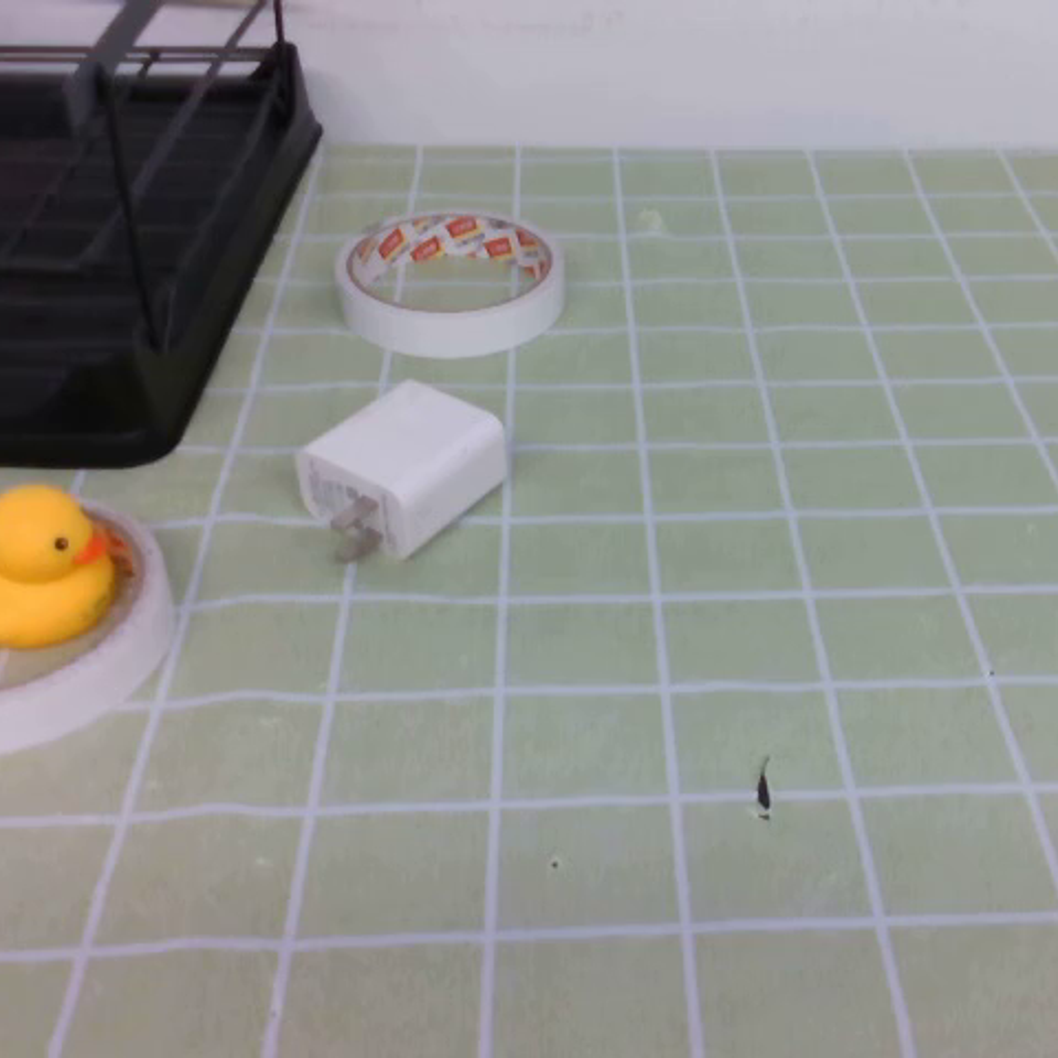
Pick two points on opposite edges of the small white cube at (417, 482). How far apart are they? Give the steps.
Real span: about 4.6 cm
Edge pixels: (361, 411), (450, 523)
Span in pixels = sqrt((450 - 361)^2 + (523 - 411)^2) = 143 px
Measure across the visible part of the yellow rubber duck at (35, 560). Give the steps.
Real span: about 4.3 cm
Edge pixels: (35, 486), (35, 646)
Span in pixels = 646 - 486 = 160 px
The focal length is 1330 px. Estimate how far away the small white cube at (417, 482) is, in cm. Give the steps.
Depth = focal length * real span / span in pixels = 1330 * 4.6 / 143 = 42.8 cm
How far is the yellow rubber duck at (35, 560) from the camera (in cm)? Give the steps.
Depth = focal length * real span / span in pixels = 1330 * 4.3 / 160 = 35.7 cm
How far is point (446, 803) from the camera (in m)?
0.333
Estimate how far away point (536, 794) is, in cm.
33.5
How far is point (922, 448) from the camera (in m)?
0.455
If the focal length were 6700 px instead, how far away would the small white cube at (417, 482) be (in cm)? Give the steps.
Depth = focal length * real span / span in pixels = 6700 * 4.6 / 143 = 215.5 cm
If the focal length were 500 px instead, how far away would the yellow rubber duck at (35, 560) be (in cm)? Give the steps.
Depth = focal length * real span / span in pixels = 500 * 4.3 / 160 = 13.4 cm
